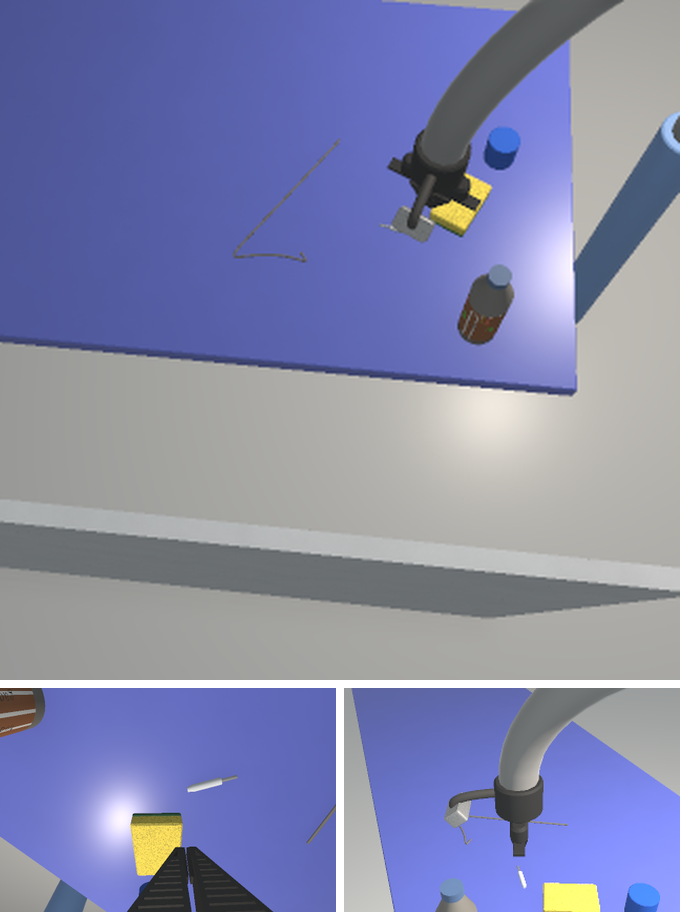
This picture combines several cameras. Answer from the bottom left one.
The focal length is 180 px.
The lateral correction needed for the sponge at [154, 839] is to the left.
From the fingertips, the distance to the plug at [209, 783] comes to 107 millimeters.
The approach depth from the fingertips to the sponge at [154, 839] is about 83 millimeters.
